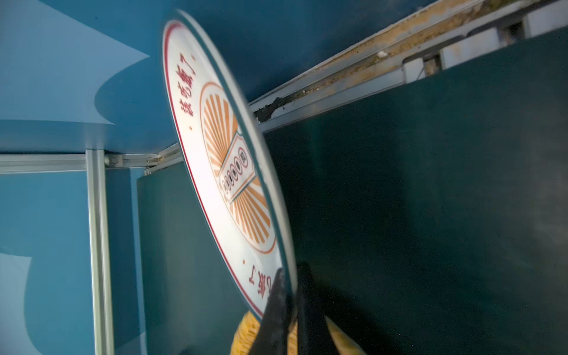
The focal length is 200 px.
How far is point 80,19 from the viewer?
12.5 cm

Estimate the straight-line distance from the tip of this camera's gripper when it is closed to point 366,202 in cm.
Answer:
6.0

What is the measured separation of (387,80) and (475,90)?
0.143 ft

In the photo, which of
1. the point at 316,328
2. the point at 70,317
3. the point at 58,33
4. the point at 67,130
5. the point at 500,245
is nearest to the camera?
the point at 316,328

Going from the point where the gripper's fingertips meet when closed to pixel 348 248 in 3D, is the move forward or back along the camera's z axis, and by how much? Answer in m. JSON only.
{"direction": "forward", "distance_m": 0.029}

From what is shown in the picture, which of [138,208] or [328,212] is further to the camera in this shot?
[138,208]

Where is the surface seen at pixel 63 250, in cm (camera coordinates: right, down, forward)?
(-48.9, 18.2, 44.0)

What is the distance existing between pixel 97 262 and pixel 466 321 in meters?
0.621

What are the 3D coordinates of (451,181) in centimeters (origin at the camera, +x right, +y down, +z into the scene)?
(7.4, 0.8, 8.9)

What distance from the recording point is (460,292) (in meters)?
0.088

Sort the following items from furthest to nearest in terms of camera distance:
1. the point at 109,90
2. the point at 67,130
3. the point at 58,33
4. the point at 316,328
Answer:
the point at 67,130 > the point at 109,90 > the point at 58,33 > the point at 316,328

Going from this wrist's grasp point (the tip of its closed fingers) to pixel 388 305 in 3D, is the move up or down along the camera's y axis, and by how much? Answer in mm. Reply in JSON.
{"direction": "down", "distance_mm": 22}

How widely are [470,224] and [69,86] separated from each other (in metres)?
0.324

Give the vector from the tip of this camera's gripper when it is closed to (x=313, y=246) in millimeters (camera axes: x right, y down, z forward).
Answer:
(21, 6, 48)

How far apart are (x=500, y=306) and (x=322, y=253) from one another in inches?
3.27

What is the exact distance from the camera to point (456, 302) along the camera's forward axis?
0.089 meters

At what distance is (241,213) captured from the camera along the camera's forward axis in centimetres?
16.0

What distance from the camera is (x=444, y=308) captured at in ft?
0.301

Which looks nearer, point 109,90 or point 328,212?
point 328,212

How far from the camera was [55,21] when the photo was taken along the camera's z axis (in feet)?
0.412

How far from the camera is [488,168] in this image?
8.1 cm

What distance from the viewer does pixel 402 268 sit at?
10.3 cm

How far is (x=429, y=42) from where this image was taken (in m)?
0.105

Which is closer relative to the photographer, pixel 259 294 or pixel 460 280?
pixel 460 280

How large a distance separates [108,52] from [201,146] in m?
0.097

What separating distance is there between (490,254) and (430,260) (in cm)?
2.2

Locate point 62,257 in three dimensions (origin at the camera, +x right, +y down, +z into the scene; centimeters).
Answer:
(-48.9, 19.6, 43.8)
